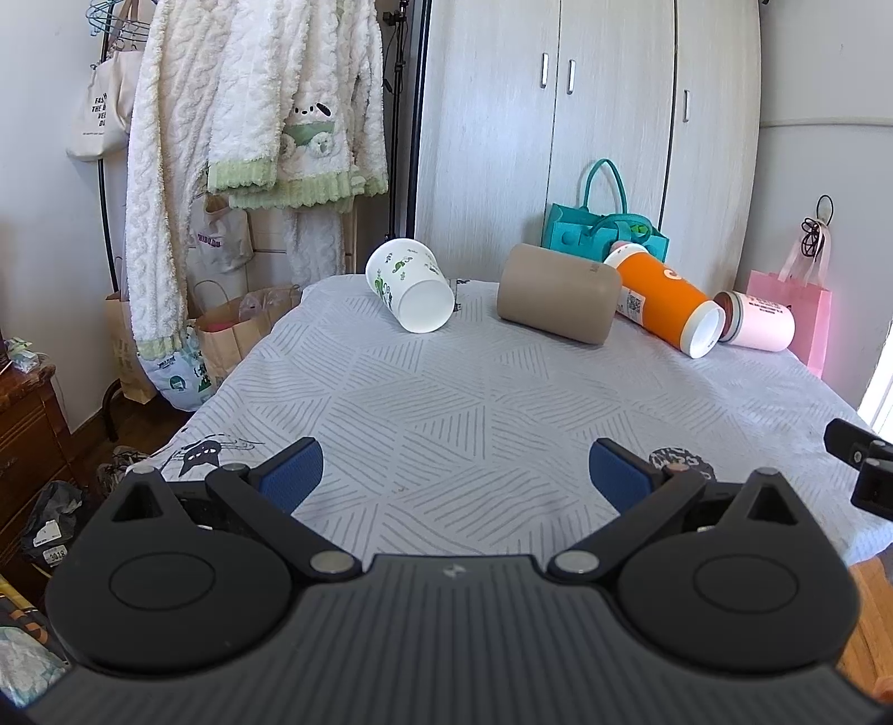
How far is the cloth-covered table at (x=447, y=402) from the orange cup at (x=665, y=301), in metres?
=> 0.26 metres
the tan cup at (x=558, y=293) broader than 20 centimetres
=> No
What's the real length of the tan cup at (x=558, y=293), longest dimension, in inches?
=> 4 inches
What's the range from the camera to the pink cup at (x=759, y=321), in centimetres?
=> 39 centimetres
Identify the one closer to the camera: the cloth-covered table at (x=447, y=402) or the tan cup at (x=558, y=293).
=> The cloth-covered table
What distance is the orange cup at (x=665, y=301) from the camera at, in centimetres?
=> 38 centimetres
